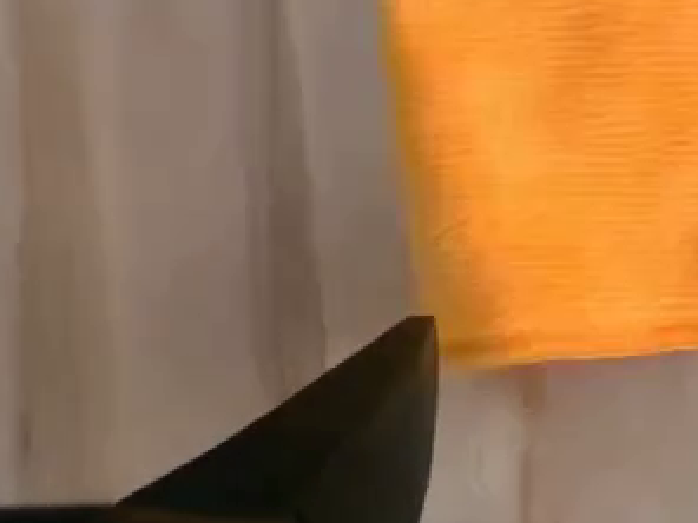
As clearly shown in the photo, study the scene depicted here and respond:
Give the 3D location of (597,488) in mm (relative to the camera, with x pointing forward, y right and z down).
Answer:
(154, 52, 48)

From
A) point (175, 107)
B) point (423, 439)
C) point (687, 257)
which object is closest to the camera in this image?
point (423, 439)

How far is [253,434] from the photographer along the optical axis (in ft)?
0.243

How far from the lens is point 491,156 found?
0.490 feet

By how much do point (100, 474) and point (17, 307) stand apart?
38 millimetres

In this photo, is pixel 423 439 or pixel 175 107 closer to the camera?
pixel 423 439

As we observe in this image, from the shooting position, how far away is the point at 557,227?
0.487ft

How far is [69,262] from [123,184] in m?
0.019

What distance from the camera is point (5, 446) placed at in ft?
0.581

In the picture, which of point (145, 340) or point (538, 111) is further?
point (145, 340)

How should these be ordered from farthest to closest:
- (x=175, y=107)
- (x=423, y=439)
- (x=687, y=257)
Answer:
(x=175, y=107)
(x=687, y=257)
(x=423, y=439)

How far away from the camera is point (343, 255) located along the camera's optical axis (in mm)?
163

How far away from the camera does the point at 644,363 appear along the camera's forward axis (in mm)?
152

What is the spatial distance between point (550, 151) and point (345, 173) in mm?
43

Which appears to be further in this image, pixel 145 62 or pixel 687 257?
pixel 145 62

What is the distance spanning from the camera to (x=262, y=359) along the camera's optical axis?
0.167m

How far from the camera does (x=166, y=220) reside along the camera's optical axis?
0.555 ft

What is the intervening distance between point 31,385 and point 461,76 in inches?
4.28

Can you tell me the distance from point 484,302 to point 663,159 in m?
0.047

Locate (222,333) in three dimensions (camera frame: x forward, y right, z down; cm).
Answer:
(16.8, -2.5, 1.5)

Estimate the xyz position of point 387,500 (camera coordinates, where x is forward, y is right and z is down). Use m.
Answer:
(0.081, 0.004, 0.025)

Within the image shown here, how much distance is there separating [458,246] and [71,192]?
0.081m

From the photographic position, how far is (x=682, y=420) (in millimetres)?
151
